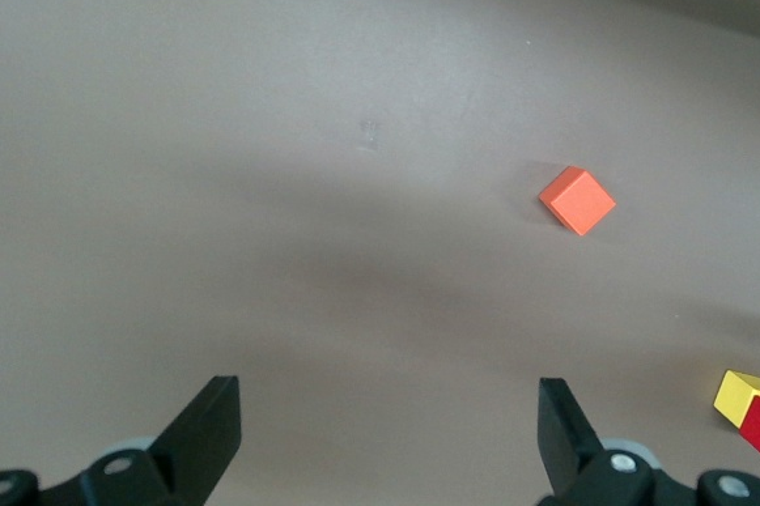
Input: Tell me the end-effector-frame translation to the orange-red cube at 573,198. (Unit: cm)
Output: 16.4 centimeters to the right, 3.1 centimeters up, 35.8 centimeters forward
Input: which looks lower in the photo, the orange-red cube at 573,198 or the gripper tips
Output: the gripper tips
